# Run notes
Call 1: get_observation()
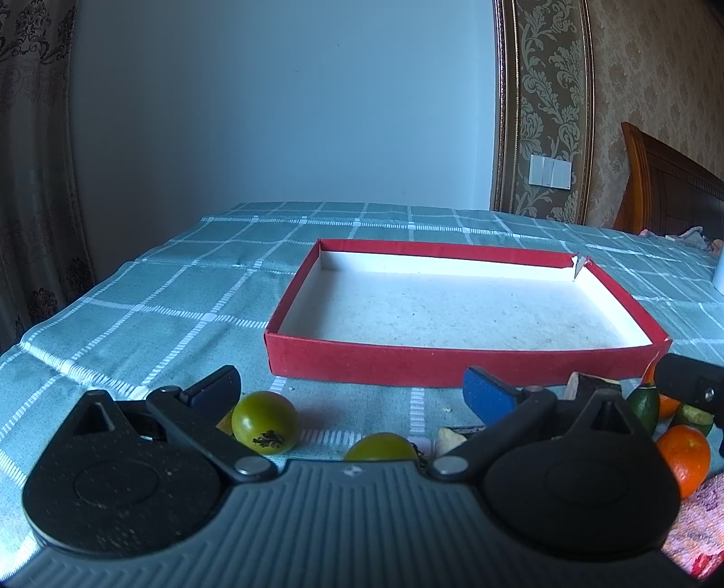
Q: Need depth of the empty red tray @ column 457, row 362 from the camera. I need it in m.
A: 0.191 m
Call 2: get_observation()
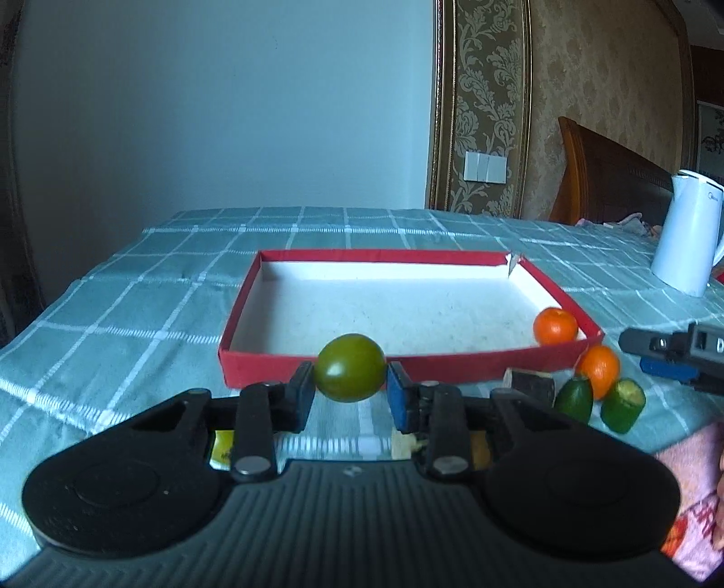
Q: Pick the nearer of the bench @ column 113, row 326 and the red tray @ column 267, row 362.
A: the red tray
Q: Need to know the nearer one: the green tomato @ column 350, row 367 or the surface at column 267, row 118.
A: the green tomato @ column 350, row 367
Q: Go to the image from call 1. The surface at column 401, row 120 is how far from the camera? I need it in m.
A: 0.821 m
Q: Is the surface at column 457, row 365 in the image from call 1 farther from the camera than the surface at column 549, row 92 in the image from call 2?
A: no
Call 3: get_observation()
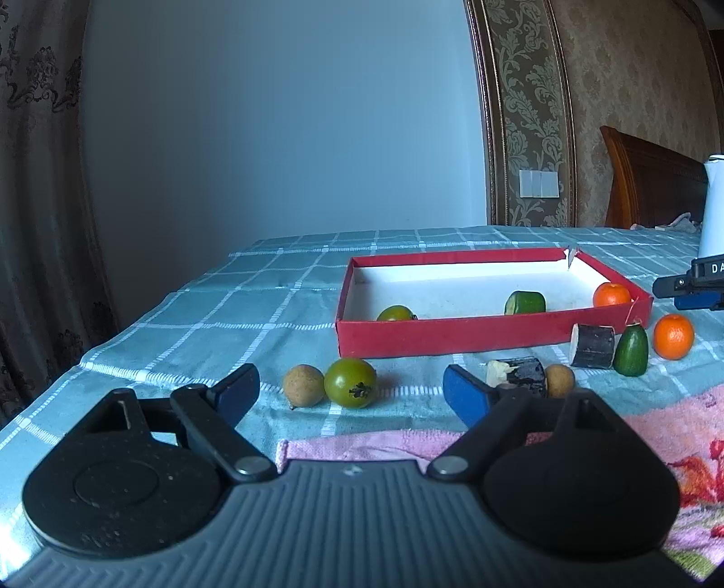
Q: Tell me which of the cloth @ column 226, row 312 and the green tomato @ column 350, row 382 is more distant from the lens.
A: the cloth
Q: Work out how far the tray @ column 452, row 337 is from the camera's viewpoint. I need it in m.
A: 0.256 m
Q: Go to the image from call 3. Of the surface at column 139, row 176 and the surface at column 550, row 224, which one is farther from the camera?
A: the surface at column 550, row 224
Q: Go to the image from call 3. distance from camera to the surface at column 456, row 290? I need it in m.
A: 0.382 m
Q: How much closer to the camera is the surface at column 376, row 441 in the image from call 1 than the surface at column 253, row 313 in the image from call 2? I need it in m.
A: 0.171 m
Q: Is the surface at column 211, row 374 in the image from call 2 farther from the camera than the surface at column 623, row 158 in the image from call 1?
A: no
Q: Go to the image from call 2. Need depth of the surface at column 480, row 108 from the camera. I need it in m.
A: 0.870 m
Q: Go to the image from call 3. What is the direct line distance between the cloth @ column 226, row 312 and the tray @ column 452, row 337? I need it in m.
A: 0.263 m
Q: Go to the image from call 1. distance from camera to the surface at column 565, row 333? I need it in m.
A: 0.258 m
